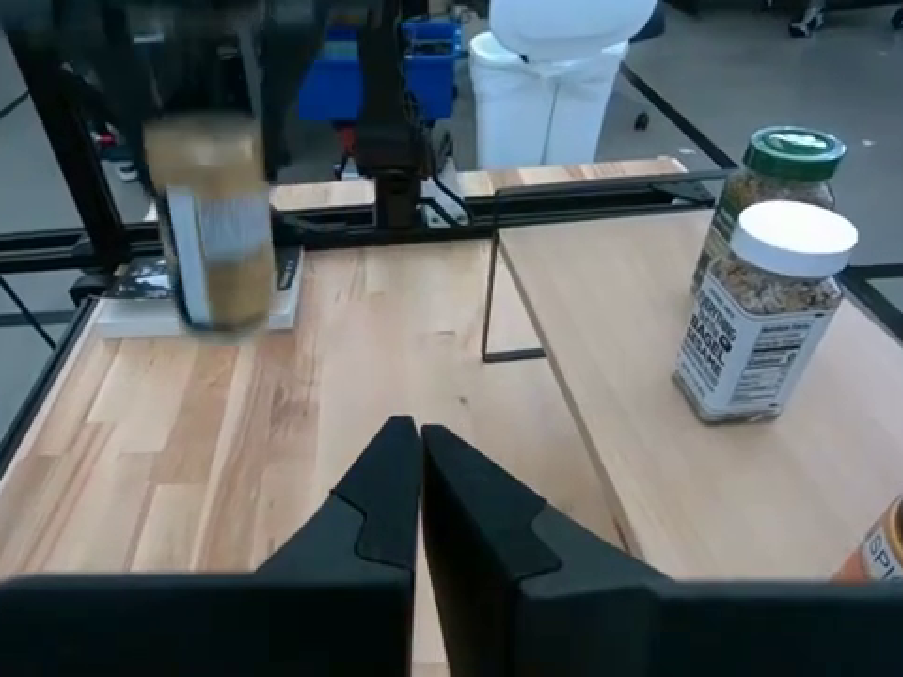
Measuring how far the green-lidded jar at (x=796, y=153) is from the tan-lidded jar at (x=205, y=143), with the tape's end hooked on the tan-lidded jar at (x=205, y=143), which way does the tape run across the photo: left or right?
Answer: Right
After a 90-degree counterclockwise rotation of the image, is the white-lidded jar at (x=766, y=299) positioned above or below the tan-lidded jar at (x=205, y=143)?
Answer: Above
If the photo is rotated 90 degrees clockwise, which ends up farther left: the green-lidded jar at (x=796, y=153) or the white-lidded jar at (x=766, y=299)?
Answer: The white-lidded jar
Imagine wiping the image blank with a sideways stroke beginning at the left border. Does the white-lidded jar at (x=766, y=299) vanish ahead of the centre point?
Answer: No
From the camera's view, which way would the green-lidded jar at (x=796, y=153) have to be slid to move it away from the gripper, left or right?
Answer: Right
